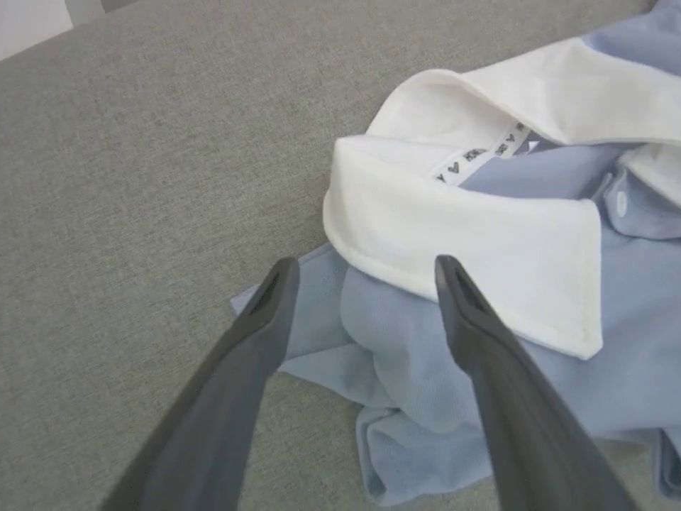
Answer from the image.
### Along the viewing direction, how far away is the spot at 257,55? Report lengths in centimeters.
18.7 cm

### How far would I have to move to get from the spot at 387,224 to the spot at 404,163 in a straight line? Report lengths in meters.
0.027 m

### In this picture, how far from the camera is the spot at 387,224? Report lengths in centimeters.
13.5 cm

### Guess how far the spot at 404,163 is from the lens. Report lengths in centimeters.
14.0 cm

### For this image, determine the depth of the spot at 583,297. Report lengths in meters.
0.134 m

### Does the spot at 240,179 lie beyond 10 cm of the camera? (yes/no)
yes

